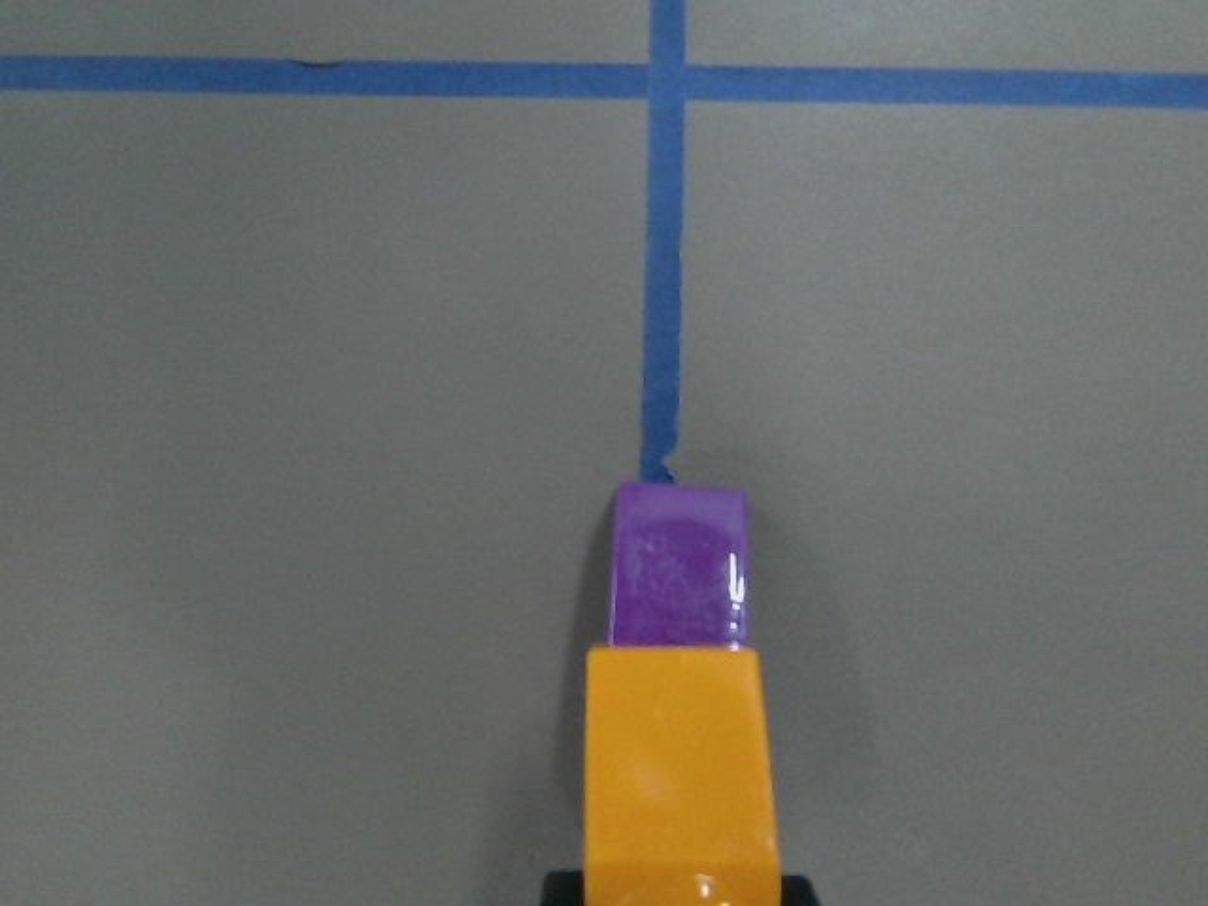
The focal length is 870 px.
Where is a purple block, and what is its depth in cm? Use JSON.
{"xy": [674, 563], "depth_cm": 19.6}
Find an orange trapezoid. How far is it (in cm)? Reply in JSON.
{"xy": [680, 765], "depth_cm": 14.8}
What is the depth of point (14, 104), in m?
0.239
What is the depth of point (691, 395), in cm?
23.0
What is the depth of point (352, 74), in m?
0.239
